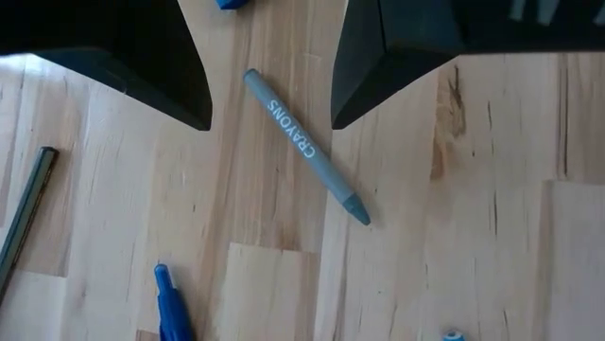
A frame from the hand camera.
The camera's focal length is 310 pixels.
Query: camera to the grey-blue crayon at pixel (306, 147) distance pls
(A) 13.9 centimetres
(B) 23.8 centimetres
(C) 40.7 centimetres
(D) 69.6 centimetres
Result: (A)
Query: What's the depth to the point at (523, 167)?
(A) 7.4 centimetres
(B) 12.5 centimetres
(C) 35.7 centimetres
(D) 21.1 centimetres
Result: (B)
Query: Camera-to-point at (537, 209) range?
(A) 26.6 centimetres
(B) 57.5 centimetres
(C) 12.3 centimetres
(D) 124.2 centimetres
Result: (C)
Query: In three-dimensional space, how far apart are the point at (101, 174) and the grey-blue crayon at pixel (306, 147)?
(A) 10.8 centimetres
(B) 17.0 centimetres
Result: (A)
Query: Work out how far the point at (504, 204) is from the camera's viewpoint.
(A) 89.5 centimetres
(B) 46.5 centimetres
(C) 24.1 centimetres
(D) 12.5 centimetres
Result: (D)
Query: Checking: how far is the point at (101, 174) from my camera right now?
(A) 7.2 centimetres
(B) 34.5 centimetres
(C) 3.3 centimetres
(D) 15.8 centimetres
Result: (D)
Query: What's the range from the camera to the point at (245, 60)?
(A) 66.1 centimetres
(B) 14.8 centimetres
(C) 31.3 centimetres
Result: (B)
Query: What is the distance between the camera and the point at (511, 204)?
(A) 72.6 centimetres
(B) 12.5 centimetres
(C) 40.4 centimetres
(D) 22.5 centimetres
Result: (B)
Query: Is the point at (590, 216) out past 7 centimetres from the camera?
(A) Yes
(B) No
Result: (A)
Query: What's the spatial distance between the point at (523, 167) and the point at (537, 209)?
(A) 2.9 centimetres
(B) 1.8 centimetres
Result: (B)
